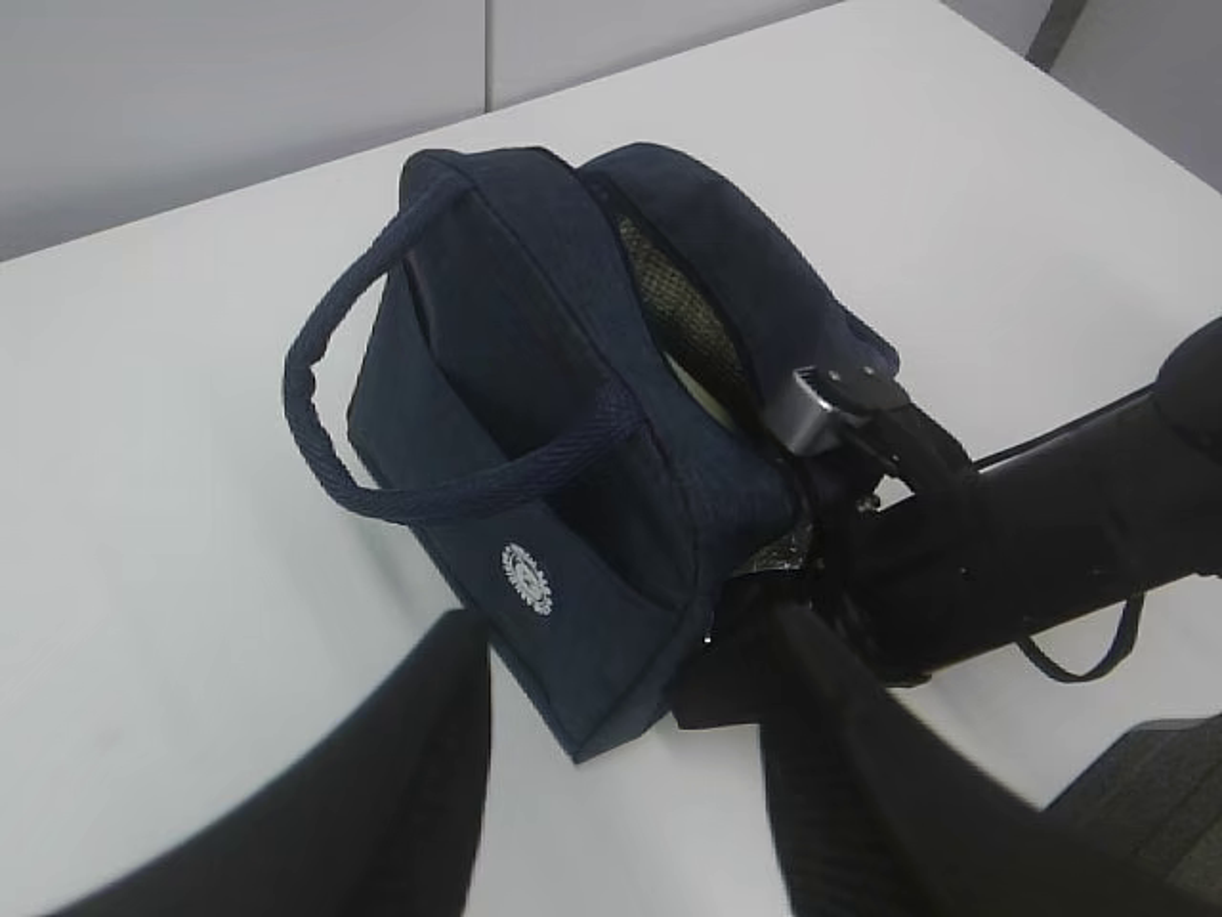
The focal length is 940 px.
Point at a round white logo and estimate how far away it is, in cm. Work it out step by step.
Location: (524, 574)
Edges: (505, 546), (551, 612)
Span in pixels = √((551 − 505)² + (612 − 546)²) = 80 px
Real span ≈ 3.0 cm
Distance from the camera = focal length × real span / span in pixels = 940 × 3.0 / 80 = 35.2 cm
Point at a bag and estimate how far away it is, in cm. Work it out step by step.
Location: (527, 425)
Edges: (401, 205), (743, 565)
Span in pixels = √((743 − 401)² + (565 − 205)²) = 497 px
Real span ≈ 16.3 cm
Distance from the camera = focal length × real span / span in pixels = 940 × 16.3 / 497 = 30.8 cm
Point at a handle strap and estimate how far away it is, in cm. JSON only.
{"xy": [489, 491], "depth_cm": 29.0}
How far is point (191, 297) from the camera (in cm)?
54.6
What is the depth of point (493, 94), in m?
0.681
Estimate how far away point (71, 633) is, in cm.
42.3
